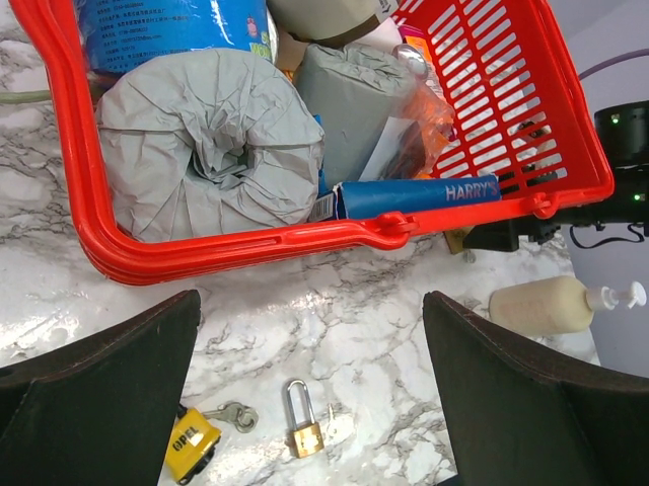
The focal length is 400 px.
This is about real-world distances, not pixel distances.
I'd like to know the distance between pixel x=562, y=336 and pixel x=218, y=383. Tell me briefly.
Around 600 millimetres, point to point.
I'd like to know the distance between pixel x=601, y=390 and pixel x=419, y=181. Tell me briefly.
Around 282 millimetres, point to point.
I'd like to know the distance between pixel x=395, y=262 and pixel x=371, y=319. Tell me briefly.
Around 90 millimetres, point to point.
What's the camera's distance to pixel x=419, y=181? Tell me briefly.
Roughly 321 millimetres.
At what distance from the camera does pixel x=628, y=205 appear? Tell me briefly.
Close to 408 millimetres.
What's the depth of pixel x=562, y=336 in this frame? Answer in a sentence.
I'd say 686 millimetres.
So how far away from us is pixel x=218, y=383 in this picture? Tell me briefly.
Roughly 376 millimetres from the viewpoint.
